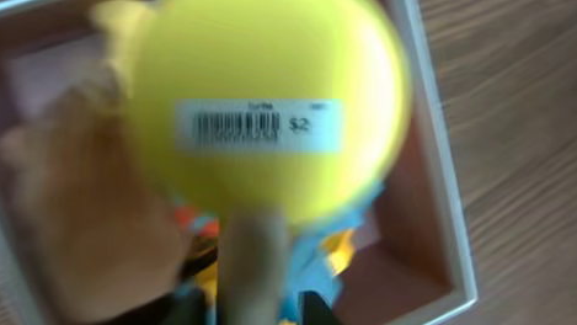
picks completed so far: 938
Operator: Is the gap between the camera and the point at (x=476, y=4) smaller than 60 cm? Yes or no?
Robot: Yes
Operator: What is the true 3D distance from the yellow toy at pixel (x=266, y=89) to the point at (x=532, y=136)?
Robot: Around 30.6 cm
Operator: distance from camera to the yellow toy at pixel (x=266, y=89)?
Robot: Around 7.4 cm
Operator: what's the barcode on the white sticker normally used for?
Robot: scanning an item at checkout
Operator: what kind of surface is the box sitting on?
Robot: brown wood-grain surface
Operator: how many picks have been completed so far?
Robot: 938 picks
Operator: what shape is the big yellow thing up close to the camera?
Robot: It looks rounded, roughly circular or oval.
